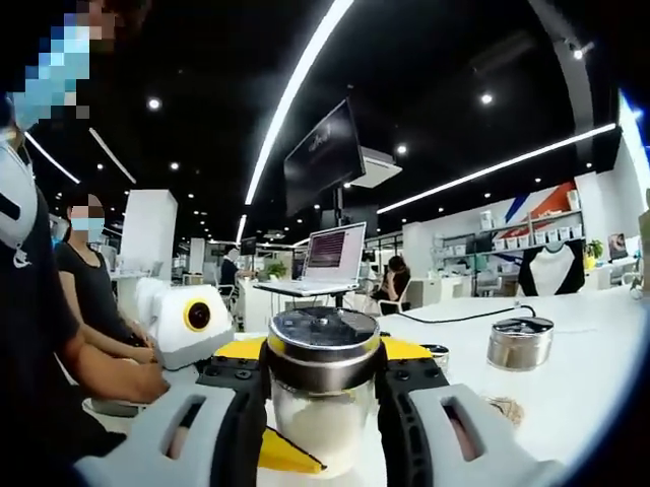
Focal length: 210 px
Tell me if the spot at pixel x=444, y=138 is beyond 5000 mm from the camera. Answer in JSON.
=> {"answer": false}
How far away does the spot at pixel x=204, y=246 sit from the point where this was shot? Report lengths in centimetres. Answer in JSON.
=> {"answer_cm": 594.6}
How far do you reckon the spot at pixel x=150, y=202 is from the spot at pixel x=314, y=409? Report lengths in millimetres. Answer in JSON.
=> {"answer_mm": 5147}
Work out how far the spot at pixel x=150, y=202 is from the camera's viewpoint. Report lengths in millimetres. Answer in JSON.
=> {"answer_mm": 3484}
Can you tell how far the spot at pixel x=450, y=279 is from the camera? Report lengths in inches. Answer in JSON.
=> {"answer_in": 122.0}
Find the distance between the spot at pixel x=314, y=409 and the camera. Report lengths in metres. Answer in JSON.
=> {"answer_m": 0.078}
